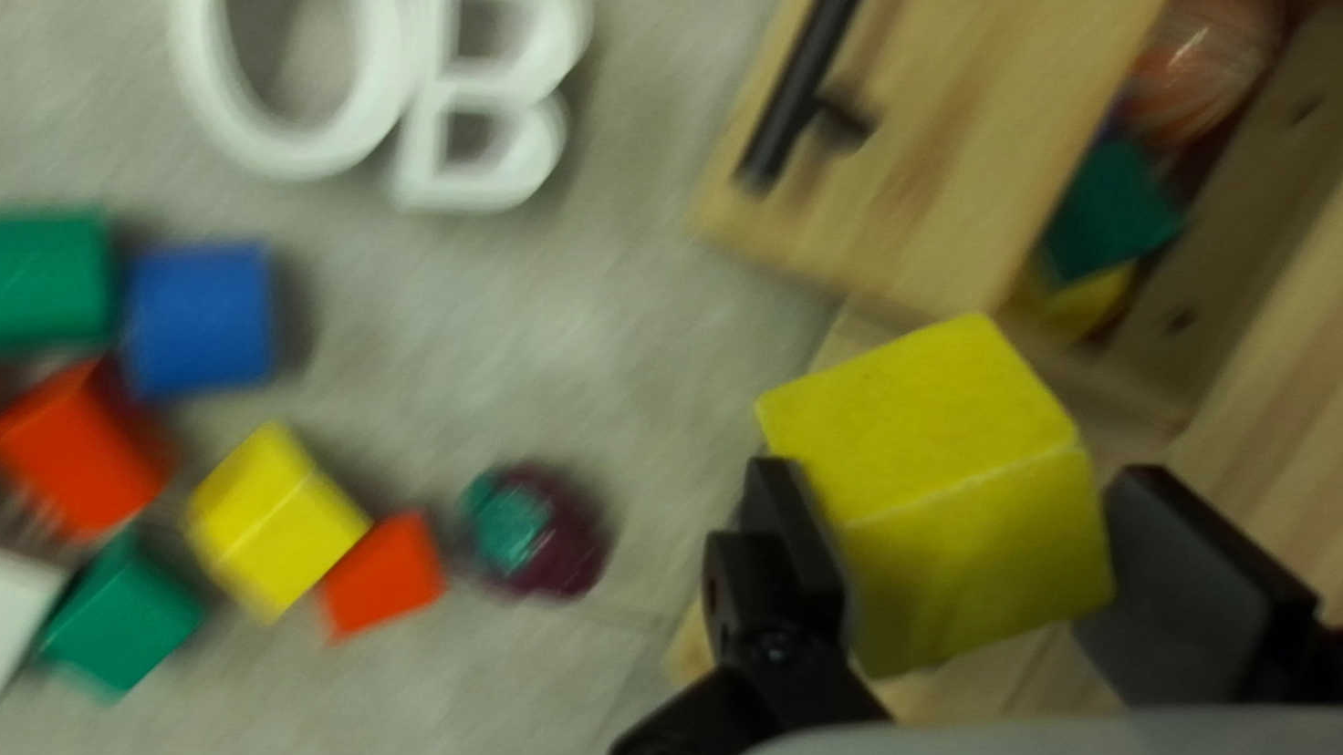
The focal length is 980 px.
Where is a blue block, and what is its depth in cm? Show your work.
Pixel: (197, 336)
Edge pixels: (126, 324), (272, 316)
Span in the image = sqrt((272 - 126)^2 + (324 - 316)^2) = 146 px
Actual span: about 4.1 cm
Distance from the camera = focal length * actual span / span in the image = 980 * 4.1 / 146 = 27.5 cm
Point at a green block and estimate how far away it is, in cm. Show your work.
Pixel: (26, 268)
Edge pixels: (18, 210), (32, 352)
Span in the image = sqrt((32 - 18)^2 + (352 - 210)^2) = 143 px
Actual span: about 3.9 cm
Distance from the camera = focal length * actual span / span in the image = 980 * 3.9 / 143 = 26.7 cm
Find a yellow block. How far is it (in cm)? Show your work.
Pixel: (927, 432)
Edge pixels: (885, 345), (1004, 638)
Span in the image = sqrt((1004 - 885)^2 + (638 - 345)^2) = 316 px
Actual span: about 5.2 cm
Distance from the camera = focal length * actual span / span in the image = 980 * 5.2 / 316 = 16.1 cm
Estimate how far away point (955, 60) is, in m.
0.249
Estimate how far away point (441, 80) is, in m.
0.272
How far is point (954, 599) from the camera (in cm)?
15.2
